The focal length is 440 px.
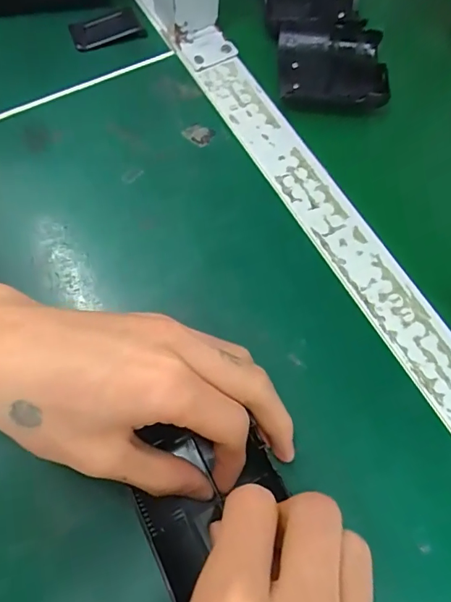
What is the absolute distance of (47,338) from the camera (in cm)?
18.4

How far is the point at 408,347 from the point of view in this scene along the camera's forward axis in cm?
27.0

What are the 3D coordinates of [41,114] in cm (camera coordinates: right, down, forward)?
(-13.2, -13.5, 31.9)

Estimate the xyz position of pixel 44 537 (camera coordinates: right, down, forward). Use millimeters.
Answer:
(-105, 136, 255)

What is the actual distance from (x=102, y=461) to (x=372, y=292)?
0.189 meters

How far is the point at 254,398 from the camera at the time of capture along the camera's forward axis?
209mm

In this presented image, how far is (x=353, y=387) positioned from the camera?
25.8 centimetres

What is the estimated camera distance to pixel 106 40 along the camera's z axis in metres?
0.337

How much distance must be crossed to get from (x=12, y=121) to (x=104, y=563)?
0.299 meters

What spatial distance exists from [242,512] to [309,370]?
0.371ft

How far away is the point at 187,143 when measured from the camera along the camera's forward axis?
0.315m

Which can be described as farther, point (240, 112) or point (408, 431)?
point (240, 112)

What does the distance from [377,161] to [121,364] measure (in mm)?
687

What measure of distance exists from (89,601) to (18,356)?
6.59 inches

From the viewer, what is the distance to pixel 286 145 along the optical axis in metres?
0.320

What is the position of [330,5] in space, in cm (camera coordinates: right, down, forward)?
(8.7, -24.6, 36.9)

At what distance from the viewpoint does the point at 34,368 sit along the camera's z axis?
176 millimetres

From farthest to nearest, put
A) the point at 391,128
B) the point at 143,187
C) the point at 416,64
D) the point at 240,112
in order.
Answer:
the point at 391,128
the point at 416,64
the point at 240,112
the point at 143,187

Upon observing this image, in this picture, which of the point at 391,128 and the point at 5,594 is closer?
the point at 5,594

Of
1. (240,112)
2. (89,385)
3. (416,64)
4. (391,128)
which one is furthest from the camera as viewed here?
(391,128)

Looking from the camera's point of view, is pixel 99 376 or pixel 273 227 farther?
pixel 273 227

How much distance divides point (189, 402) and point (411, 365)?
0.154m

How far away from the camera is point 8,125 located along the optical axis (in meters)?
0.314
